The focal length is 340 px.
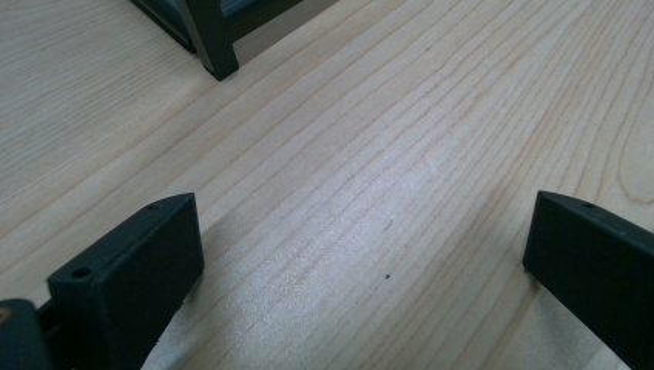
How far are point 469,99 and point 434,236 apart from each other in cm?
5.1

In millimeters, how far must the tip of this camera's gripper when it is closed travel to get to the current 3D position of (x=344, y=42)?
62

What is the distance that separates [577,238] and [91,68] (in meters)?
0.15

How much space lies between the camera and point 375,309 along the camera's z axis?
82 mm

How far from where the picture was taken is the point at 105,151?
10.4 cm

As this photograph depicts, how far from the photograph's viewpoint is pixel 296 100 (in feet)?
0.37

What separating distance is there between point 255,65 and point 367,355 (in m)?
0.10

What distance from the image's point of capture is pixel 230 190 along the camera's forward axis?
98mm

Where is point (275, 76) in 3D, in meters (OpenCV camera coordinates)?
(-0.018, -0.038, 0.118)

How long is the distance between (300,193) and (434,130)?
0.05 m

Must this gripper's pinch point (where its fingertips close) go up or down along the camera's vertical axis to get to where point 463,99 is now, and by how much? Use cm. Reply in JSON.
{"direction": "up", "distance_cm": 3.6}

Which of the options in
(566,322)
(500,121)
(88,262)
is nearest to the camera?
(88,262)

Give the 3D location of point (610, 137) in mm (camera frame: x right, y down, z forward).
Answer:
(89, -15, 105)

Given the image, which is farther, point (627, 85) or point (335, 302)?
point (627, 85)

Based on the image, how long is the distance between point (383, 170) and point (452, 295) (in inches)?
1.53

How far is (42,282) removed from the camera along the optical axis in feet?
0.28

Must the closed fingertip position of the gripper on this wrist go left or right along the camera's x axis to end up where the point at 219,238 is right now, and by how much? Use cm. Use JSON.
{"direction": "left", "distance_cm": 3.9}

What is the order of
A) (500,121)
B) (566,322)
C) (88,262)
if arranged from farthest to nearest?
(500,121), (566,322), (88,262)

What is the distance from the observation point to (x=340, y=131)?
0.350ft

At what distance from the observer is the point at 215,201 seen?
9.6 cm

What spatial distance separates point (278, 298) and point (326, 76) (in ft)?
0.25

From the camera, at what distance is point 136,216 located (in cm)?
6.7

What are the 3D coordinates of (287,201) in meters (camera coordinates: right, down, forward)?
(-0.011, 0.005, 0.096)

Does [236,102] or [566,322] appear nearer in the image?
[566,322]

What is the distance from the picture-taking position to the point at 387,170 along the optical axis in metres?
0.10

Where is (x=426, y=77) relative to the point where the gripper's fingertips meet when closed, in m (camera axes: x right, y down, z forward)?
(0.025, -0.045, 0.003)

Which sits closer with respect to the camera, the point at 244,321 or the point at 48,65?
the point at 244,321
